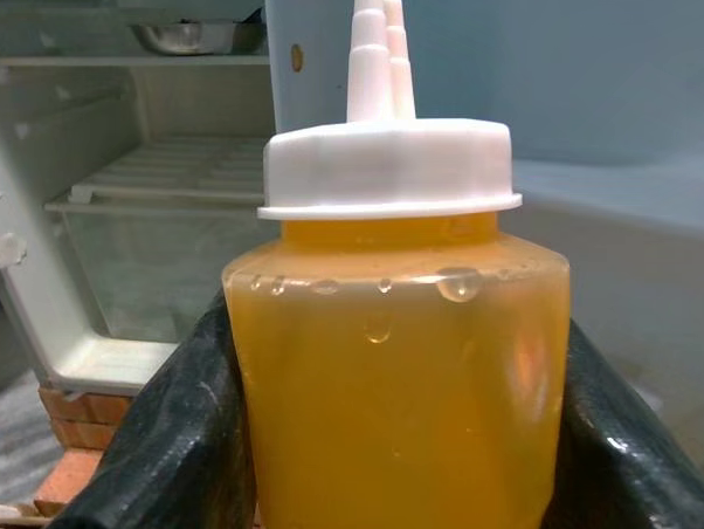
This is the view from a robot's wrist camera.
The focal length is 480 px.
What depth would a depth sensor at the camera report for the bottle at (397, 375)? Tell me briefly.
The depth is 5.8 cm.
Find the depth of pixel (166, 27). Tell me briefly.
Pixel (166, 27) sits about 48.7 cm away.
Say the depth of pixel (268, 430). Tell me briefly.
Depth: 6.4 cm.
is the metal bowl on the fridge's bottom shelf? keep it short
No, it's on an upper shelf
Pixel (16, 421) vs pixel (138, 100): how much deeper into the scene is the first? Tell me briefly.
by 13.1 cm
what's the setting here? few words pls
In front of an open fridge
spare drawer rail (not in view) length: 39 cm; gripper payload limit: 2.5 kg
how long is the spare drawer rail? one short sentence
The spare drawer rail is 39 cm long.
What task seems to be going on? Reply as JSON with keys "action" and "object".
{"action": "holding a bottle by an open fridge, maybe putting it in or taking it out", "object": "squeeze bottle"}
